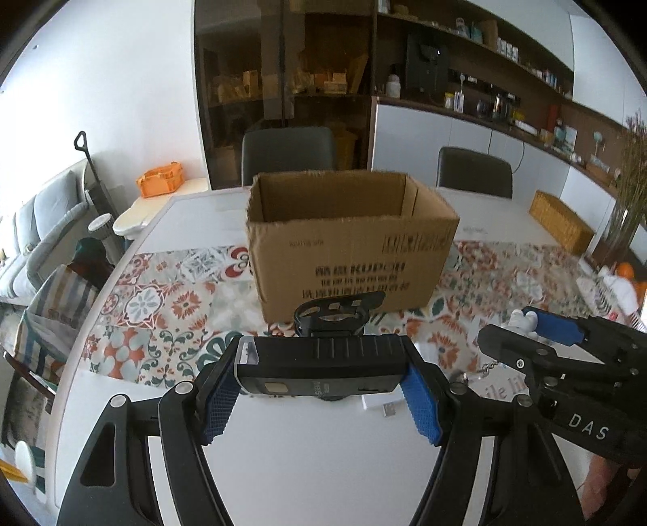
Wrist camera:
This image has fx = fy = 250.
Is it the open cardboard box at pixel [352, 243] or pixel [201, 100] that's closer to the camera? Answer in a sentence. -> Depth-wise, of the open cardboard box at pixel [352, 243] and pixel [201, 100], the nearer is the open cardboard box at pixel [352, 243].
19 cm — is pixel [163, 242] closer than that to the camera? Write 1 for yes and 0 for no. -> 0
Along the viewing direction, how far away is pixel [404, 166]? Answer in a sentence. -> From the lens, pixel [404, 166] is about 106.9 cm away.
